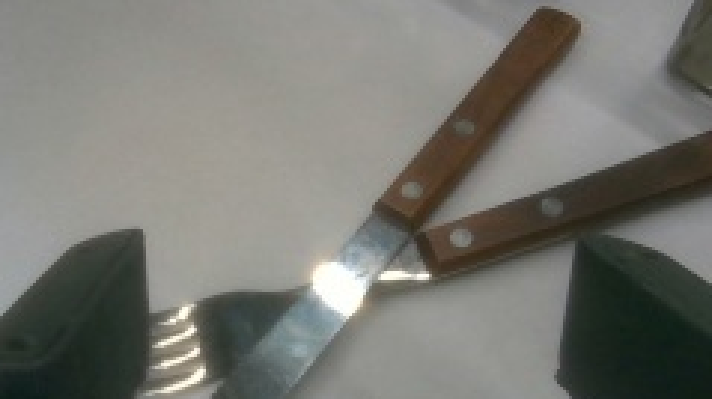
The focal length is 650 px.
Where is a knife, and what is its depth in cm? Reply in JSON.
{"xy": [251, 394], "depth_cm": 16.4}
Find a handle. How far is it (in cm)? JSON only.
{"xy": [540, 43], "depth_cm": 20.7}
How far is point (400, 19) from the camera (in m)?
0.232
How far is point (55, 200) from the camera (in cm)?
20.9
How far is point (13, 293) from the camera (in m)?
0.194
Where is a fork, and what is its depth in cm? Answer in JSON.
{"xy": [207, 332], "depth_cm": 17.9}
